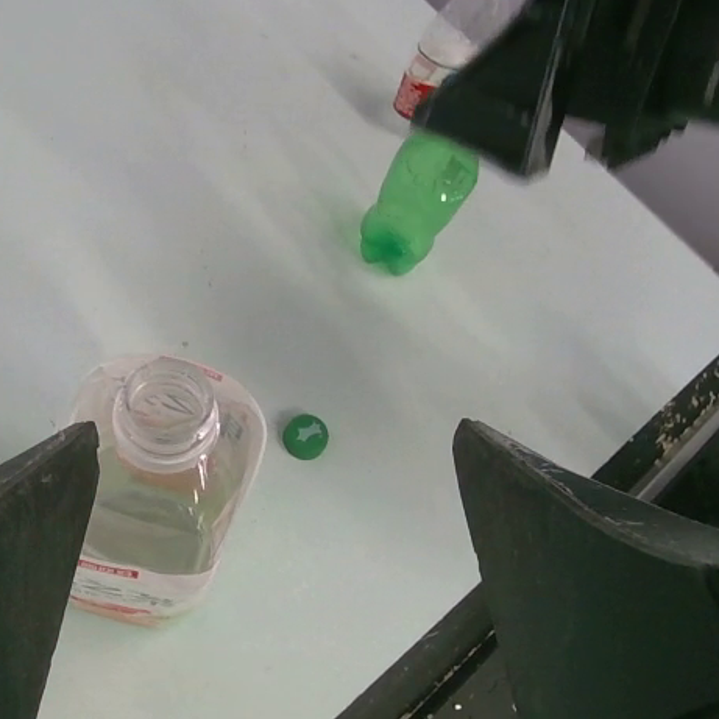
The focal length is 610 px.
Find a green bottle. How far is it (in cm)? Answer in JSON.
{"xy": [431, 177], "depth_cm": 42.2}
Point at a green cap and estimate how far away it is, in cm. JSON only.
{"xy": [306, 437], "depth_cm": 40.9}
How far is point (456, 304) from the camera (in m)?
0.52
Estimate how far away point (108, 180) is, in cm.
48.9
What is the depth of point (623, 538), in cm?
8.0
